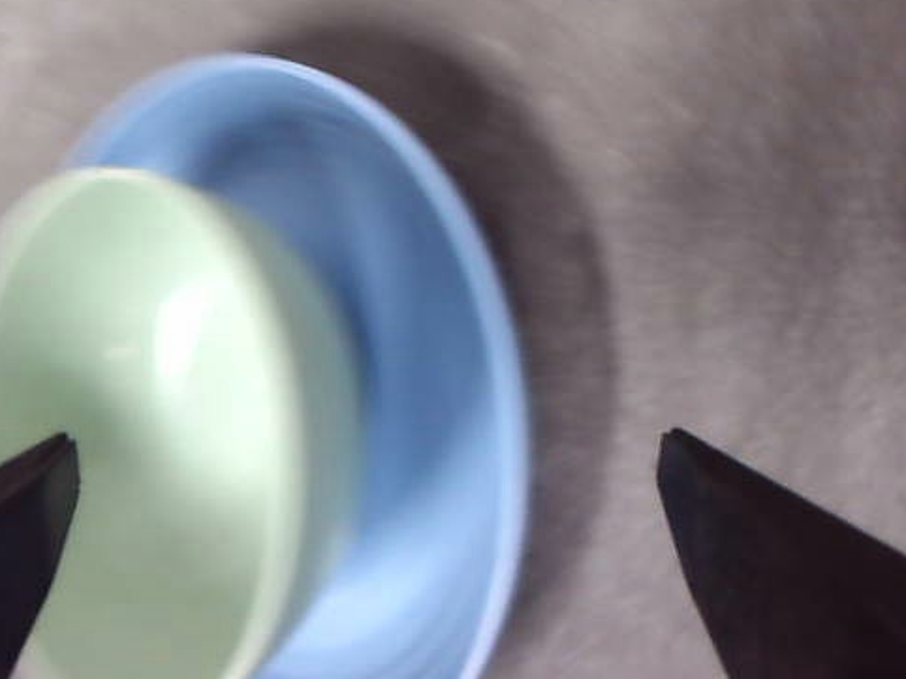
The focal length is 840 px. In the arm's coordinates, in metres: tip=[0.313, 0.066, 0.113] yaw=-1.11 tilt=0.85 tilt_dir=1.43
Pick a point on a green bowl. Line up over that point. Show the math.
Green bowl: at (136, 318)
Where the gripper would land: (671, 409)
Offset right in the image: about -0.147 m
Offset up in the image: about 0.018 m
Image right, in the arm's axes = (cos(yaw), sin(yaw)) = (cos(-1.11), sin(-1.11)) = (0.445, -0.896)
Image up, in the arm's axes = (-sin(yaw), cos(yaw)) = (0.896, 0.445)
Move = offset right * image right + offset up * image up = -0.147 * (0.445, -0.896) + 0.018 * (0.896, 0.445) = (-0.049, 0.140) m
Goal = tip + move = (0.313, 0.066) + (-0.049, 0.140) = (0.264, 0.206) m
Length of the move = sqrt((-0.049)^2 + 0.140^2) = 0.148 m
Lined up before moving (within 0.02 m)? 0.148 >= 0.02, so no
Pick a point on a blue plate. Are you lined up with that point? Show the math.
Blue plate: at (265, 134)
Where the gripper would land: (671, 409)
Offset right in the image: about -0.111 m
Offset up in the image: about 0.075 m
Image right, in the arm's axes = (cos(yaw), sin(yaw)) = (cos(-1.11), sin(-1.11)) = (0.445, -0.896)
Image up, in the arm's axes = (-sin(yaw), cos(yaw)) = (0.896, 0.445)
Move = offset right * image right + offset up * image up = -0.111 * (0.445, -0.896) + 0.075 * (0.896, 0.445) = (0.018, 0.133) m
Goal = tip + move = (0.313, 0.066) + (0.018, 0.133) = (0.331, 0.199) m
Length of the move = sqrt(0.018^2 + 0.133^2) = 0.134 m
Lined up (within 0.02 m)? 0.134 >= 0.02, so no
